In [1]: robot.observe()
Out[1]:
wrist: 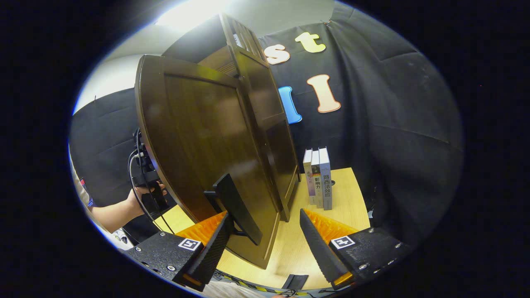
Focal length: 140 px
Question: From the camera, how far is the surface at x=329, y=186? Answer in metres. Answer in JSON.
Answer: {"answer_m": 0.152}

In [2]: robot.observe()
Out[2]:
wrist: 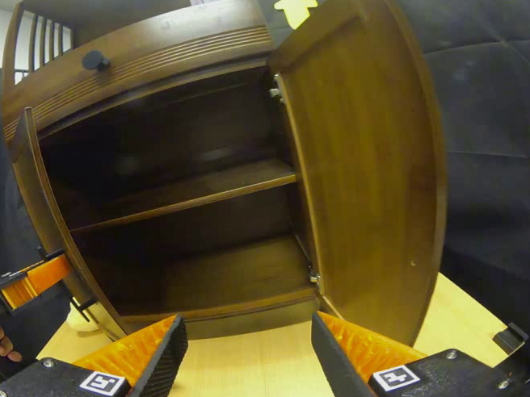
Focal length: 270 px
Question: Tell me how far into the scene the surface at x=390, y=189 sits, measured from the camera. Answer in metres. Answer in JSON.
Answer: {"answer_m": 0.192}

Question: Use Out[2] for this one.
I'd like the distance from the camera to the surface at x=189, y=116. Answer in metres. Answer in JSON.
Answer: {"answer_m": 0.655}

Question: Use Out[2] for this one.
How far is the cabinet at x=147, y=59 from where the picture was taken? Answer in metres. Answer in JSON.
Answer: {"answer_m": 0.317}

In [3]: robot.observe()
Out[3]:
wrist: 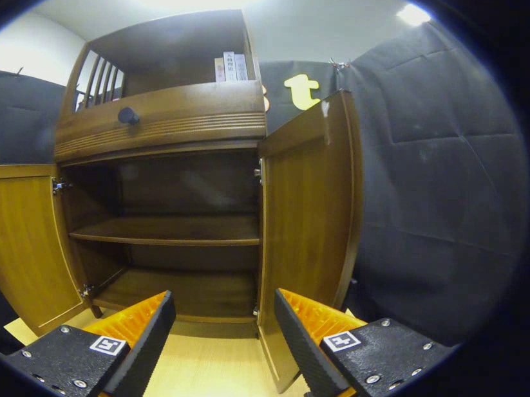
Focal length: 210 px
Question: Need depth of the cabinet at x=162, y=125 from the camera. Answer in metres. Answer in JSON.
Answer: {"answer_m": 0.351}

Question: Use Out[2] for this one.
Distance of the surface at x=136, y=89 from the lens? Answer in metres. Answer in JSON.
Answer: {"answer_m": 0.333}

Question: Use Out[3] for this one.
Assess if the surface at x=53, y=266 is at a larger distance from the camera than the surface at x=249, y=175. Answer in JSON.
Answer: {"answer": false}

